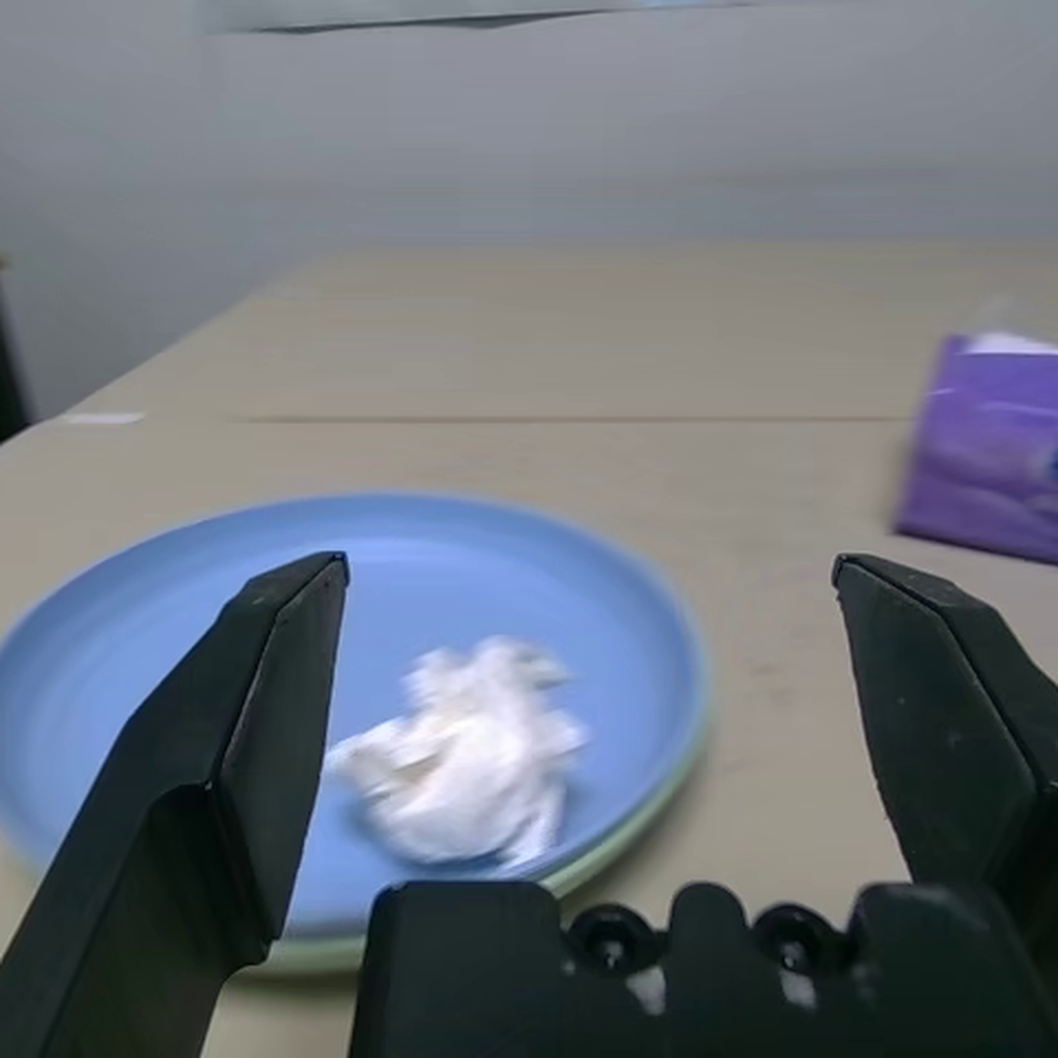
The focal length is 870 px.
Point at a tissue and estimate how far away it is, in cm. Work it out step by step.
Position in the image: (459, 748)
Endpoints: (389, 850), (565, 670)
Size in the image = sqrt((565 - 389)^2 + (850 - 670)^2) = 252 px
Actual size: about 5.6 cm
Depth = focal length * actual size / size in the image = 870 * 5.6 / 252 = 19.3 cm
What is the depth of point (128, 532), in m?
0.372
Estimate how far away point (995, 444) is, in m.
0.313
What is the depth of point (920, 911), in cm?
5.6
